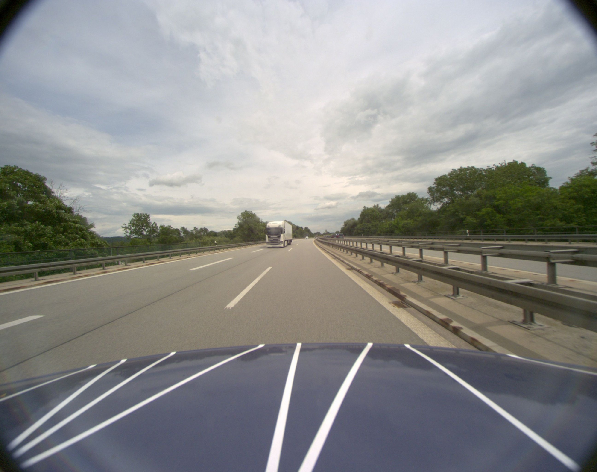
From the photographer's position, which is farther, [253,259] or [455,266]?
[253,259]

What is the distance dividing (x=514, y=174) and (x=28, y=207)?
88154 mm

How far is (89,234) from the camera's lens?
2185 cm

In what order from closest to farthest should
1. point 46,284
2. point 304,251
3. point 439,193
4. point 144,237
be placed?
point 46,284, point 304,251, point 439,193, point 144,237

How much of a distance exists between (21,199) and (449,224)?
197 ft

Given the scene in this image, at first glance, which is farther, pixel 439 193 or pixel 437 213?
pixel 437 213

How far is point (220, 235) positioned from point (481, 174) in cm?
7732

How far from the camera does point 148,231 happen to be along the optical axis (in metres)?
58.1

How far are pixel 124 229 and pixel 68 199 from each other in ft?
112

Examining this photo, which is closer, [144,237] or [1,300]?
[1,300]

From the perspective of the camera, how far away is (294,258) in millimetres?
15778

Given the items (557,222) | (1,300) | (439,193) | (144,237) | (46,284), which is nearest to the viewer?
(1,300)

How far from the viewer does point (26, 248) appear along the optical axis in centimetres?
1664

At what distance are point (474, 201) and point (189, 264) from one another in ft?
149

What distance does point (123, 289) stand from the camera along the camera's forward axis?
709 cm

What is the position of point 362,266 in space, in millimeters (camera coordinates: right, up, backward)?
(2885, -1284, -9610)

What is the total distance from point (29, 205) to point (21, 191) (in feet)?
4.04

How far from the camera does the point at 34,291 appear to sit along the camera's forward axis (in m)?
7.04

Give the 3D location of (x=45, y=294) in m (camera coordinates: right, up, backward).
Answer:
(-8.08, -1.77, -6.65)

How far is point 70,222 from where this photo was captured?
2106 centimetres

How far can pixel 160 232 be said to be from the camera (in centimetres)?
6025

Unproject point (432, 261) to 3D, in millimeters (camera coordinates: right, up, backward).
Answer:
(5161, -896, -8161)

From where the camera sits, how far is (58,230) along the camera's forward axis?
19.5 m
